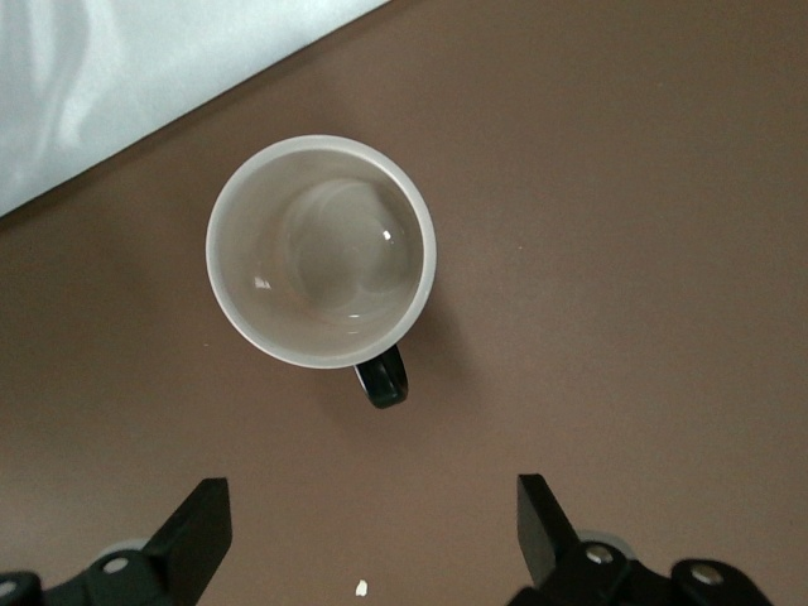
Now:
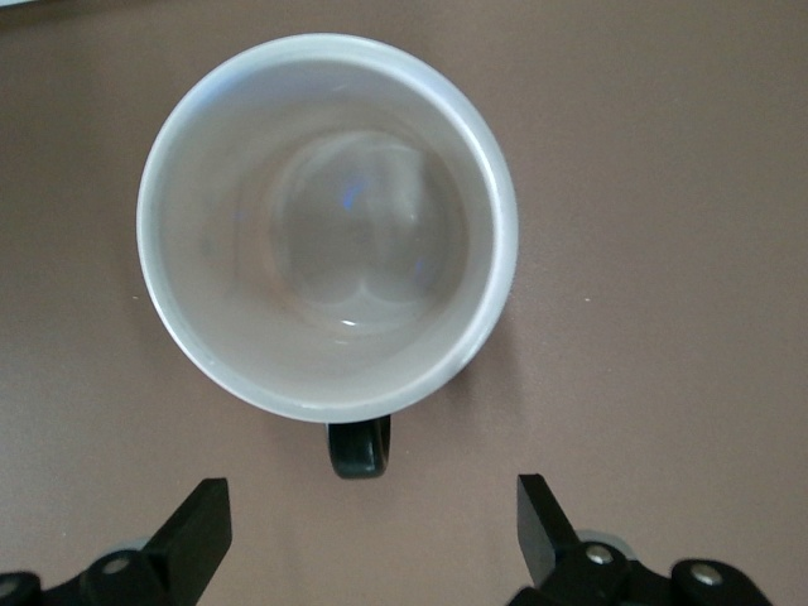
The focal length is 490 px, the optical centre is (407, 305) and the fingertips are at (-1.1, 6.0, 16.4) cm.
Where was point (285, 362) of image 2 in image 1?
[320, 343]
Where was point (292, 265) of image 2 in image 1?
[306, 286]
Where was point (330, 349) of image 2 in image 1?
[348, 338]
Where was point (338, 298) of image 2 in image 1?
[345, 301]
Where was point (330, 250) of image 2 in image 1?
[329, 269]
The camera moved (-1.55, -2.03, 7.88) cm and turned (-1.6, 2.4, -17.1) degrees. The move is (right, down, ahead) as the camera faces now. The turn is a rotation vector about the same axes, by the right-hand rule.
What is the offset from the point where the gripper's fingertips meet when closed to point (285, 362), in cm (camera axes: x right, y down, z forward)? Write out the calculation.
Match in image 1: (320, 343)
Lens distortion: small
Corrected for the turn = (320, 343) rotated by (1.6, -2.4, 17.1) degrees = (294, 299)
Shift in y = 299 - 362 = -63 px
Pixels from centre = 299 - 305 = -6 px
Depth = (focal length × move down - pixels from centre × move ahead) / shift = (490 × (-2.03) - (-6) × 7.88) / (-63) = (-994.7 - (-47.28)) / (-63) = -947.42 / (-63) = 15.0 cm
Right of the camera = (x - centre x) × depth / focal length = (285 - 407) × 15.0 / 490 = -3.7 cm
Down from the camera = (y - centre y) × depth / focal length = (362 - 305) × 15.0 / 490 = 1.7 cm
From the fingertips = (right, down, depth) - fingertips = (-3.7, 1.7, 15.0) - (-1.1, 6.0, 16.4) = (-2.6, -4.3, -1.4) cm
Between the fingers? no
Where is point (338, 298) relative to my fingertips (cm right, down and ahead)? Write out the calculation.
Match in image 1: (345, 301)
Lens distortion: small
Corrected for the turn = (345, 301) rotated by (1.6, -2.4, 17.1) degrees = (330, 266)
Shift in y = 266 - 298 = -32 px
Pixels from centre = 266 - 305 = -39 px
Depth = (focal length × move down - pixels from centre × move ahead) / shift = (490 × (-2.03) - (-39) × 7.88) / (-32) = (-994.7 - (-307.32)) / (-32) = -687.38 / (-32) = 21.5 cm
Right of the camera = (x - centre x) × depth / focal length = (338 - 407) × 21.5 / 490 = -3.0 cm
Down from the camera = (y - centre y) × depth / focal length = (298 - 305) × 21.5 / 490 = -0.3 cm
From the fingertips = (right, down, depth) - fingertips = (-3.0, -0.3, 21.5) - (-1.1, 6.0, 16.4) = (-1.9, -6.3, 5.1) cm
Between the fingers? no
